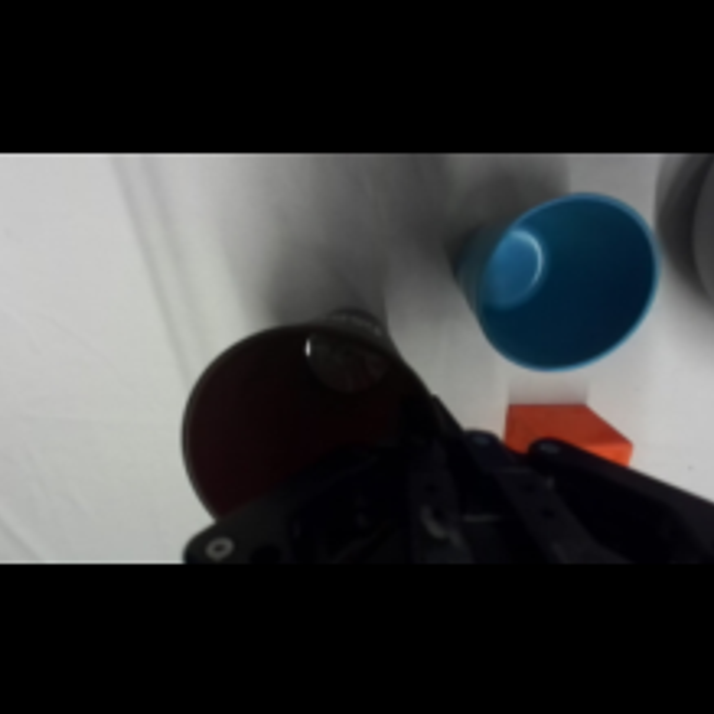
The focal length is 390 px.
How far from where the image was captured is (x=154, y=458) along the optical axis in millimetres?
291

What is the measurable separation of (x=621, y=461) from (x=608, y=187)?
160 mm

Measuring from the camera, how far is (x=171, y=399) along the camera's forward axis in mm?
275

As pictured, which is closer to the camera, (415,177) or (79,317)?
(415,177)

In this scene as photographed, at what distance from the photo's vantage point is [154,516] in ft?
1.01

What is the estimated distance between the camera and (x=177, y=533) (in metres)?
0.31

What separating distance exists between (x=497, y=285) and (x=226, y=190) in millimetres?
172

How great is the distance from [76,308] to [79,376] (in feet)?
0.16

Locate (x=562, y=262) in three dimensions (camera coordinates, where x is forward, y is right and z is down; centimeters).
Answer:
(22.9, 11.9, -5.5)

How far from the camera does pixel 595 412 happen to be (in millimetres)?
274

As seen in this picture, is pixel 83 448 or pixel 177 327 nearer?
pixel 177 327

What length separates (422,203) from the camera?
0.764 feet

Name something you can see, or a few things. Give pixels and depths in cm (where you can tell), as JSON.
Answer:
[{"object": "brown cup", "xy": [285, 415]}, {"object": "black linkage", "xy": [464, 506]}, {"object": "grey bowl", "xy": [702, 223], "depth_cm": 20.7}]

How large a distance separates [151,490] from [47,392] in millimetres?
101

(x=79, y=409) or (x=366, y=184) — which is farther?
(x=79, y=409)

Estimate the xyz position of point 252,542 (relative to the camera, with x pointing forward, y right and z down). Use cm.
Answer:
(8.2, -2.2, 3.9)

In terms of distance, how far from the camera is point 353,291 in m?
0.25

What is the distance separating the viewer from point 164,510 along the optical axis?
307mm
